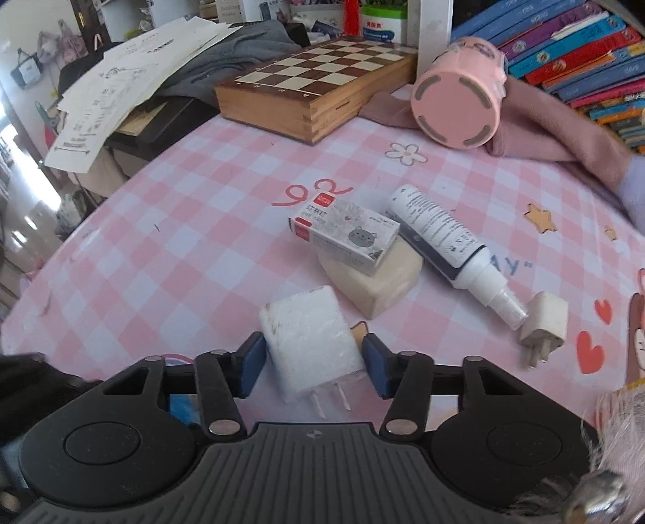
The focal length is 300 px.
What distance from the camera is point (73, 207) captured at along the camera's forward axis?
955mm

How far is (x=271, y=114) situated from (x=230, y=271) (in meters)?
0.18

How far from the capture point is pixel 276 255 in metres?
0.21

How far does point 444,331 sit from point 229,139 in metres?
0.28

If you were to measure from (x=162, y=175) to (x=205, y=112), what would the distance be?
13.0 centimetres

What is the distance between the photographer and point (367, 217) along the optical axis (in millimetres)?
166

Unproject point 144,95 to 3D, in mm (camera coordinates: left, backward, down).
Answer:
(247, -337, -254)

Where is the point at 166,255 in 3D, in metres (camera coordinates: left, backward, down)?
(0.116, -0.220, -0.011)

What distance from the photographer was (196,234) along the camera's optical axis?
9.01 inches

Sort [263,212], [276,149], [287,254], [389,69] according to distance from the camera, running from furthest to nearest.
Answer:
[389,69], [276,149], [263,212], [287,254]

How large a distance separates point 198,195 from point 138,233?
0.07 m

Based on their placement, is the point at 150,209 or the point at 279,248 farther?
the point at 150,209

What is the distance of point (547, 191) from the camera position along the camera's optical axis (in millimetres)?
231

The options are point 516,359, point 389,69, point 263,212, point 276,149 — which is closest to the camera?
point 516,359

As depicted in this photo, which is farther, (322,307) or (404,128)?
(404,128)

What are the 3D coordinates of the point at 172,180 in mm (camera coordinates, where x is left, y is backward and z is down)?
(142, -274, -90)

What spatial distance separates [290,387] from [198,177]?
22.4cm

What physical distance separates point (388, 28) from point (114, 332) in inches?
21.62

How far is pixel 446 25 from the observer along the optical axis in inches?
10.50

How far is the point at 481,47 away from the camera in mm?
234

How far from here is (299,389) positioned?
0.424ft

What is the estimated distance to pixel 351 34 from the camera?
372mm

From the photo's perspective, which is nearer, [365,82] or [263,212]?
[263,212]
